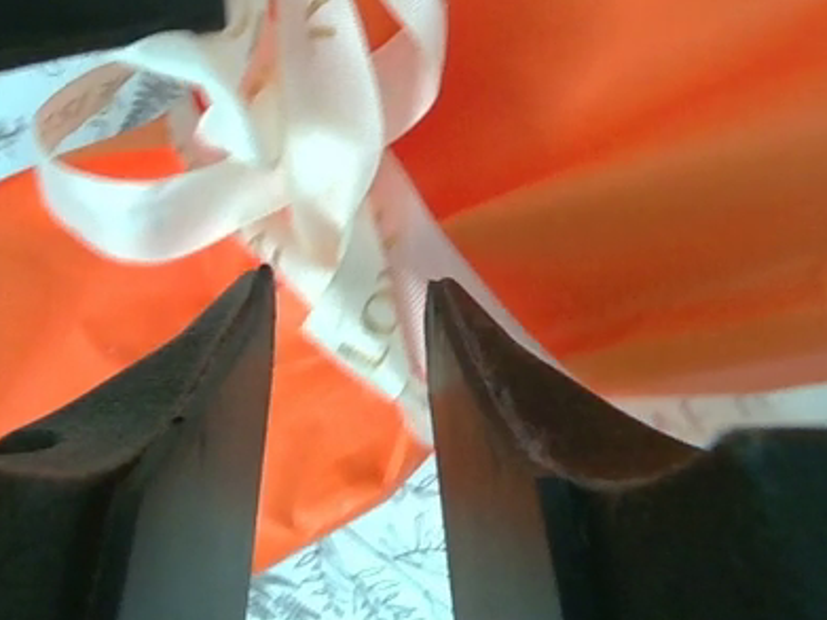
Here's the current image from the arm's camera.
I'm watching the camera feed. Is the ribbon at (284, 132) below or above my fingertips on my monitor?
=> Above.
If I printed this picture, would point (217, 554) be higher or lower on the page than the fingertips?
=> Lower.
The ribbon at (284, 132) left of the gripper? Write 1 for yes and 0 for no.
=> 1
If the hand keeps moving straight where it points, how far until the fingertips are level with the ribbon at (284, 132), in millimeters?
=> About 33 mm.
